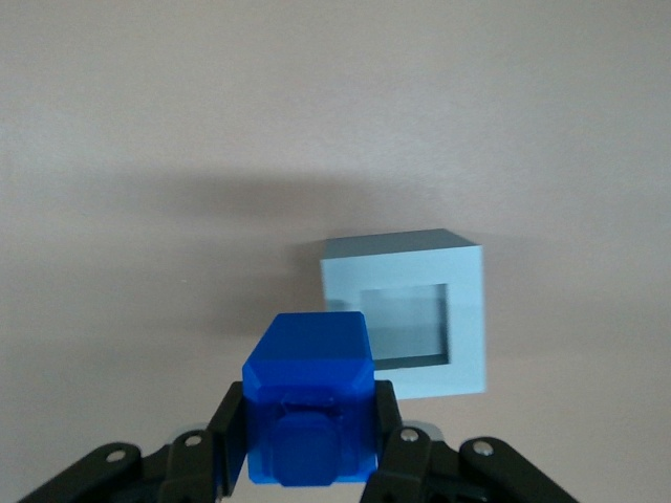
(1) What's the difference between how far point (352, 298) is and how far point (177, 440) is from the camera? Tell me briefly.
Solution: The depth offset of point (352, 298) relative to point (177, 440) is 126mm.
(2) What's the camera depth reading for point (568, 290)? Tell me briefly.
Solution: Point (568, 290) sits 311mm from the camera.
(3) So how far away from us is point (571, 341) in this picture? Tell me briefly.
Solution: The distance between the lens and point (571, 341) is 318mm.
